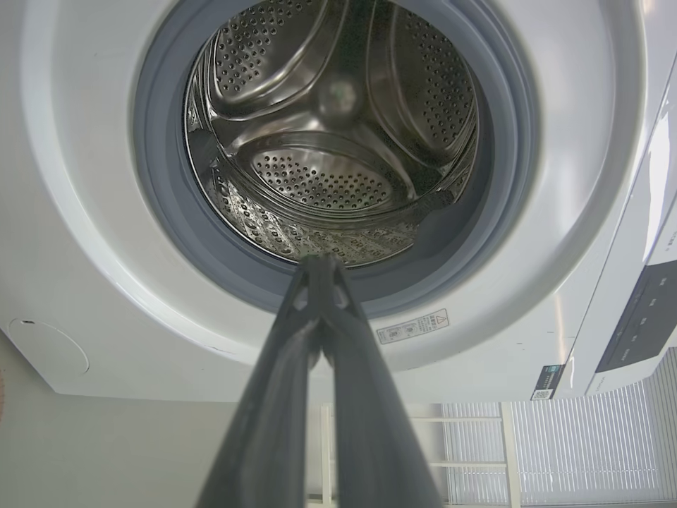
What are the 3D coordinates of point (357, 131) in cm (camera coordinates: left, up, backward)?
(-3.5, 23.6, -66.7)

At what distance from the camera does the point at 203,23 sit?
247mm

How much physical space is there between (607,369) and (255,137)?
662 mm

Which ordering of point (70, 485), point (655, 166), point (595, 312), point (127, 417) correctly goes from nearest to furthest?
1. point (655, 166)
2. point (595, 312)
3. point (70, 485)
4. point (127, 417)

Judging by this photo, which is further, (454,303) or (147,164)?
(454,303)

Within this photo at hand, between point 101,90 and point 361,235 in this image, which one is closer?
point 101,90

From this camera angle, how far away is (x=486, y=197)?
12.28 inches

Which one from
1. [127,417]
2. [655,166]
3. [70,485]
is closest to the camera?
[655,166]

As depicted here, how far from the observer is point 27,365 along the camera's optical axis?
493 mm

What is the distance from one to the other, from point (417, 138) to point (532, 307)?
41.0cm

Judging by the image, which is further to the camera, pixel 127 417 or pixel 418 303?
pixel 127 417

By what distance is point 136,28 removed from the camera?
0.821 feet

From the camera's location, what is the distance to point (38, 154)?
0.290m

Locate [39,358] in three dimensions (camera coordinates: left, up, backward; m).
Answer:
(0.413, -0.145, -0.460)

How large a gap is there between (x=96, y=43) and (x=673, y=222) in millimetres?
507

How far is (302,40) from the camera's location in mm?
583

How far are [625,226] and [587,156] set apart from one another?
0.249 feet

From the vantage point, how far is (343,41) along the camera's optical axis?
57.3cm

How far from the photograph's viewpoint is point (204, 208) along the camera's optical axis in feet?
1.321

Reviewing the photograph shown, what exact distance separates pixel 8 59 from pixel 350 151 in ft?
1.736

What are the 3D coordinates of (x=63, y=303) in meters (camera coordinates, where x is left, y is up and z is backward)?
(0.321, -0.058, -0.391)

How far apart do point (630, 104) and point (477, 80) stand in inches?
4.37

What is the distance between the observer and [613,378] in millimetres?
422
